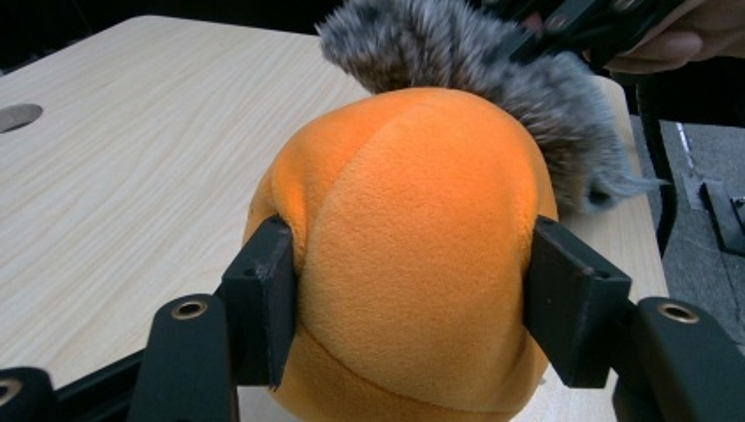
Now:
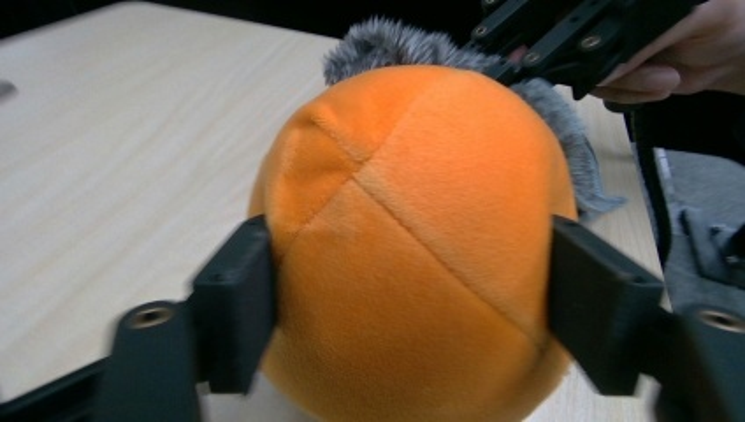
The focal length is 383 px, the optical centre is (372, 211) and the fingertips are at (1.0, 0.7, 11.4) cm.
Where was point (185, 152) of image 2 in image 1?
[201, 162]
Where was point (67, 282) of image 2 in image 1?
[105, 288]
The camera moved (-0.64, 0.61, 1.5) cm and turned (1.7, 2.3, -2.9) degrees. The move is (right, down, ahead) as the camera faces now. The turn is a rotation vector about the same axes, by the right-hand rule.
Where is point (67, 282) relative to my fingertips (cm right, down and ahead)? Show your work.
Same point in image 1: (105, 288)
Lens distortion: small
With the camera's turn undone = (105, 288) rotated by (-1.7, -2.3, 2.9) degrees = (76, 288)
Disparity in x = 76 - 67 = 9 px, too small to triangulate
Depth: about 19.0 cm
Right of the camera: about -15.3 cm
Down from the camera: about 3.6 cm
From the fingertips = (right, down, depth) - fingertips = (-15.3, 3.6, 19.0) - (1.0, 0.7, 11.4) = (-16.3, 2.9, 7.6) cm
If I closed now, would that point be between the fingertips? no
